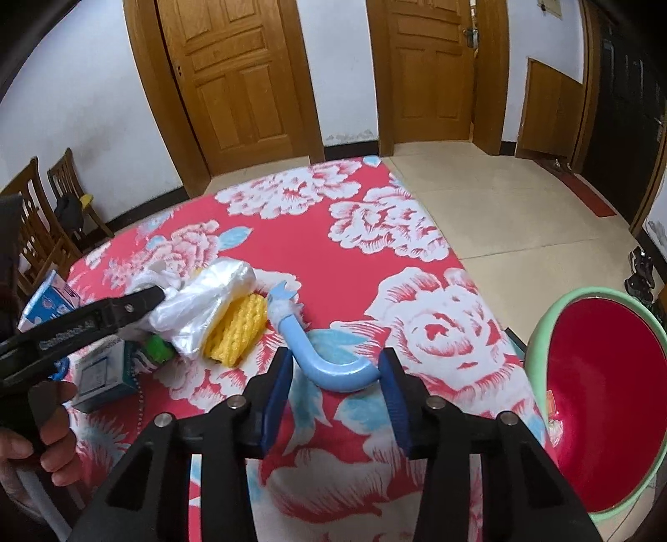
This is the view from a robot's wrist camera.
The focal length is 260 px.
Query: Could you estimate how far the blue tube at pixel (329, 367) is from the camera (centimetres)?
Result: I'd say 11.5 centimetres.
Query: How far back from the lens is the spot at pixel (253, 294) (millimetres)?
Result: I'd say 158 millimetres.
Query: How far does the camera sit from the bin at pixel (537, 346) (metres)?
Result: That's 0.151 metres.
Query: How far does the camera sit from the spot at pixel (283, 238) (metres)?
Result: 0.217 metres from the camera.
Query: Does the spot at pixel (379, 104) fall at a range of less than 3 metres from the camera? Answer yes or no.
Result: yes
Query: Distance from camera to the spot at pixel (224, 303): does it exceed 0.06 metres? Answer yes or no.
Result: yes
